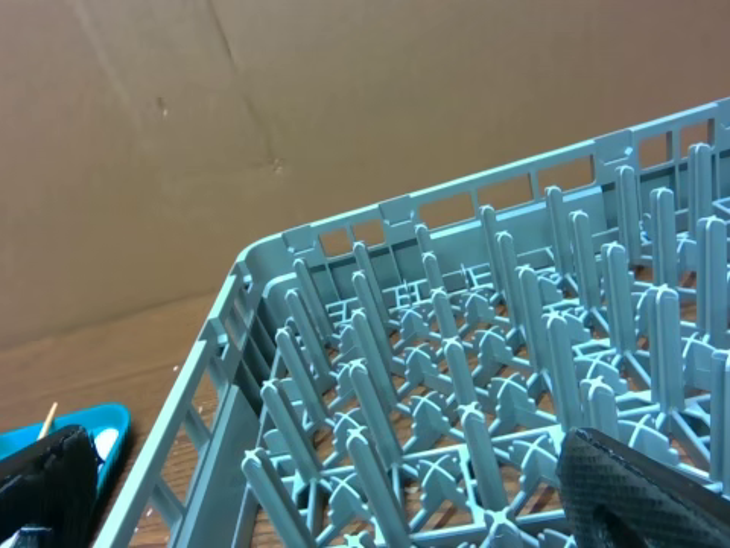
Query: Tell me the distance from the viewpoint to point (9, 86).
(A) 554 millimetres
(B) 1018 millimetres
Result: (A) 554 millimetres
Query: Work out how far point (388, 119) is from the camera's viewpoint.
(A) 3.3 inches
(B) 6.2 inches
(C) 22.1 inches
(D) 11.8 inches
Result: (C) 22.1 inches
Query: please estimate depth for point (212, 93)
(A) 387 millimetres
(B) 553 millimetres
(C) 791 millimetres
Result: (B) 553 millimetres
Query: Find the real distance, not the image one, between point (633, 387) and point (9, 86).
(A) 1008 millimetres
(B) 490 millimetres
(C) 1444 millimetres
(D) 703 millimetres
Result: (D) 703 millimetres
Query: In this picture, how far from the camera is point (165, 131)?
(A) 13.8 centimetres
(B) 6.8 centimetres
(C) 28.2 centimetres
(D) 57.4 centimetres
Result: (D) 57.4 centimetres
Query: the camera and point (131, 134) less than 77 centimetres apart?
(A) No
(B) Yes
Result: (B) Yes
